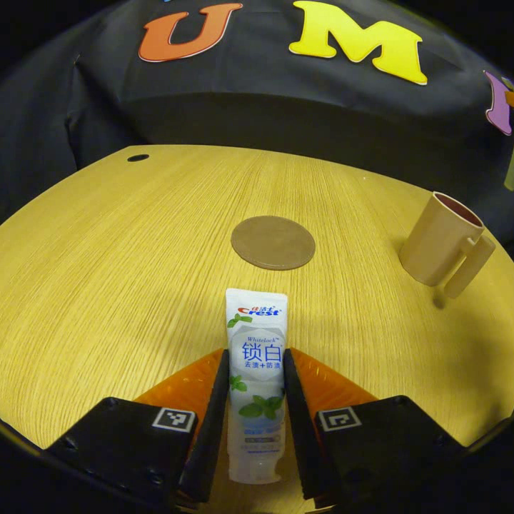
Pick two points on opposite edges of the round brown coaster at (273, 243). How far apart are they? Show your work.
Physical size ≈ 10.7 cm
Opposite edges: (231, 234), (315, 251)
Size in pixels = √((315 - 231)² + (251 - 234)²) = 86 px
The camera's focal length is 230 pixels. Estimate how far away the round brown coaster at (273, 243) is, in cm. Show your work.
Depth = focal length × physical size / size in pixels = 230 × 10.7 / 86 = 28.6 cm
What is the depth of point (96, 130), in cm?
50.2
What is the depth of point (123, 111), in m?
0.458
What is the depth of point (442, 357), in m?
0.176
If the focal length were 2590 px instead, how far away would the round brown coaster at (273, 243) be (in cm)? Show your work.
Depth = focal length × physical size / size in pixels = 2590 × 10.7 / 86 = 322.2 cm
